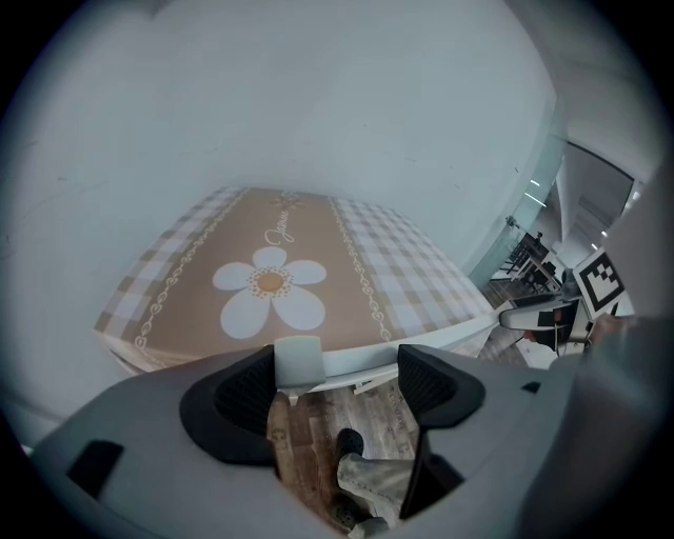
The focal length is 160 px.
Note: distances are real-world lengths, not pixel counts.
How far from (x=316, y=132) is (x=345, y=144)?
0.416 feet

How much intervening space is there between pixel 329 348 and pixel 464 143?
113.0 centimetres

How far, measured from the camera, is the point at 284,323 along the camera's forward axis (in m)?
0.184

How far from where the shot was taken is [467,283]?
1.232ft

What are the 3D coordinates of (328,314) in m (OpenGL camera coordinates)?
(-0.015, -0.060, -0.211)

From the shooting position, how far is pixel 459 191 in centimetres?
80.1

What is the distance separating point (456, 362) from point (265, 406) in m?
0.110

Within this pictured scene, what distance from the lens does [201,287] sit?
0.182 m

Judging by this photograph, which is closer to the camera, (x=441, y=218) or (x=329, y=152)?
(x=329, y=152)

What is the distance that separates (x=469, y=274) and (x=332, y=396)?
1.586 meters

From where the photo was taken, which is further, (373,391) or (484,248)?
(484,248)

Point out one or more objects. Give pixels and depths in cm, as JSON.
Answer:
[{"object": "white corner post", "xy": [297, 362], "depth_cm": 9.1}]

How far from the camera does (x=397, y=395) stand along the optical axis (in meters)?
0.756

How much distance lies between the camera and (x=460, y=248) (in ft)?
3.900

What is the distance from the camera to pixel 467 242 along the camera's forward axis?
3.799 ft

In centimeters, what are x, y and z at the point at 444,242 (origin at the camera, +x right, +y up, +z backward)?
(80.4, 21.0, -108.0)

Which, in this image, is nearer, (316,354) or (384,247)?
(316,354)

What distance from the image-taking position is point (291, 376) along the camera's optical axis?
0.283 ft
